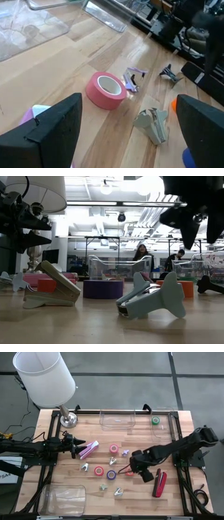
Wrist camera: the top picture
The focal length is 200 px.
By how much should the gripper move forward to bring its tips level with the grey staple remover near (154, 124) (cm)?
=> About 16.3cm
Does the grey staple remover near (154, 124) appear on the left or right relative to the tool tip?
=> Right
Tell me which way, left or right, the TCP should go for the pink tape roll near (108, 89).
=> Left
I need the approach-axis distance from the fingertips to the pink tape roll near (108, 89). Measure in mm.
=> About 198mm
